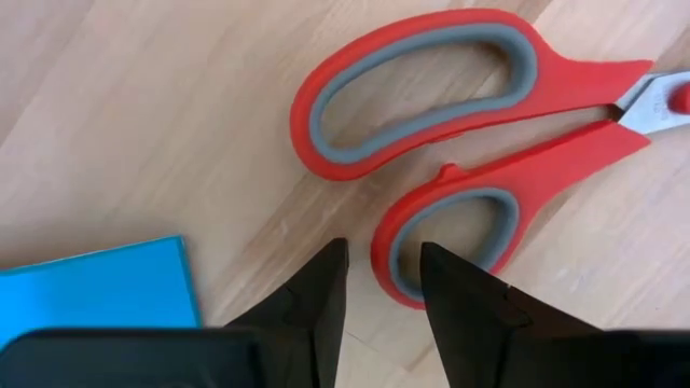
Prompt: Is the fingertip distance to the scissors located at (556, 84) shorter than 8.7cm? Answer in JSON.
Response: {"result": true}

